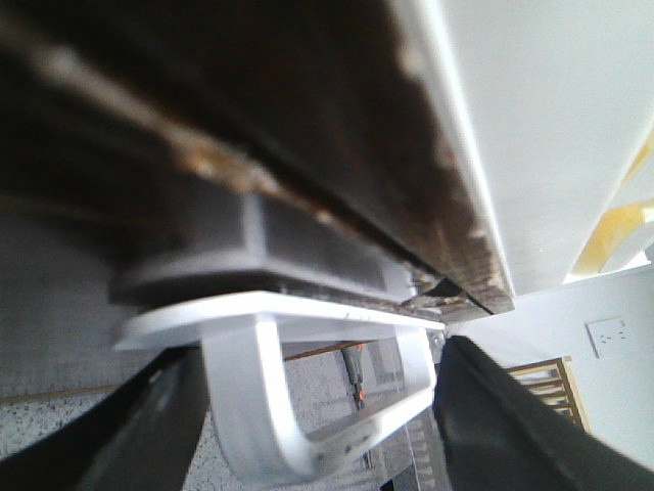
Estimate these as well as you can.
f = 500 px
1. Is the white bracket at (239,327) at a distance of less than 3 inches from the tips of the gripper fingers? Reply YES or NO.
YES
